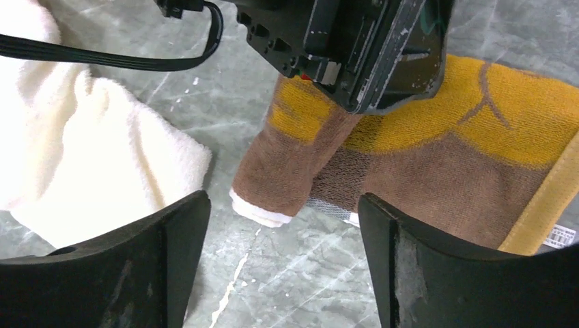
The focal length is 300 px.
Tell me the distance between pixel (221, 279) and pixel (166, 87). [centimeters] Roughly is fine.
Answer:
16 centimeters
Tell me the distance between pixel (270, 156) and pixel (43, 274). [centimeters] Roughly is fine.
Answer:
13 centimeters
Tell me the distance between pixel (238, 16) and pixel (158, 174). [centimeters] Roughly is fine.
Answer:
13 centimeters
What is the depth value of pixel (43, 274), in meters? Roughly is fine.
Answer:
0.05 meters
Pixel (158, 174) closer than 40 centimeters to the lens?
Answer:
yes
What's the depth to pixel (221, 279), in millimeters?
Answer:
241 millimeters
